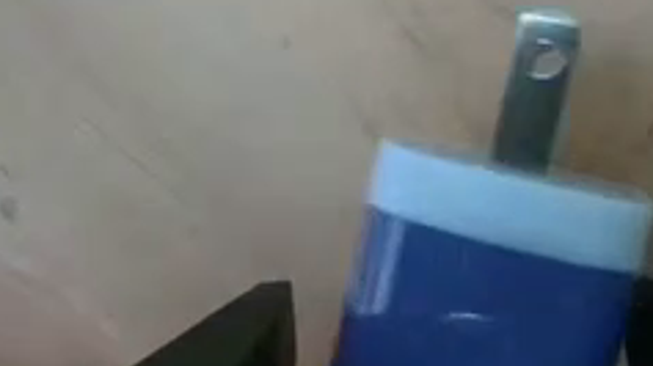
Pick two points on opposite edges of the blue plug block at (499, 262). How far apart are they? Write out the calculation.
Real size ≈ 2.8 cm
Edge pixels: (361, 231), (632, 292)
Size in pixels = √((632 − 361)² + (292 − 231)²) = 278 px
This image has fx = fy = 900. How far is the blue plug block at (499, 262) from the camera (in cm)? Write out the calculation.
Depth = focal length × real size ÷ size in pixels = 900 × 2.8 ÷ 278 = 9.1 cm
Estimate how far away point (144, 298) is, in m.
0.12
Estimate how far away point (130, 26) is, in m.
0.12
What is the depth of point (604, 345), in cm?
9.0
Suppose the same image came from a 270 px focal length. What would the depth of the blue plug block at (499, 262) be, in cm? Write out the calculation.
Depth = focal length × real size ÷ size in pixels = 270 × 2.8 ÷ 278 = 2.7 cm
